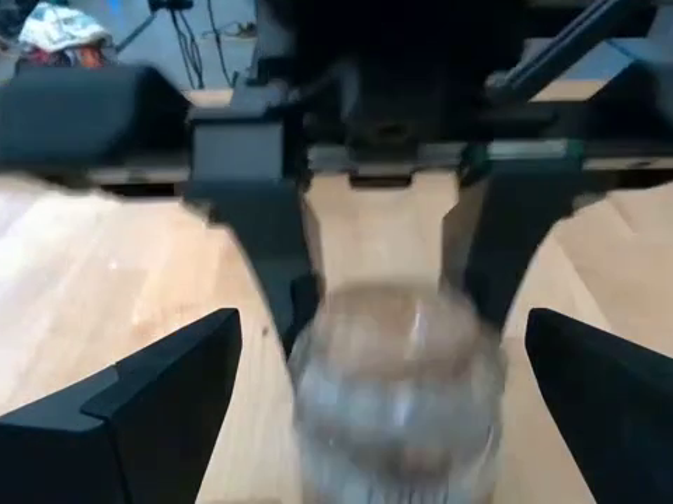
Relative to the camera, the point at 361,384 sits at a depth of eight centimetres.
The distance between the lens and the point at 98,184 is thirteen centimetres.
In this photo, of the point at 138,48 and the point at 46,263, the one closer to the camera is the point at 46,263.
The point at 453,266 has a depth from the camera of thirteen centimetres.
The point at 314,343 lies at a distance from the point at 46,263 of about twenty-nine centimetres.
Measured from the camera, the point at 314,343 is nine centimetres away.
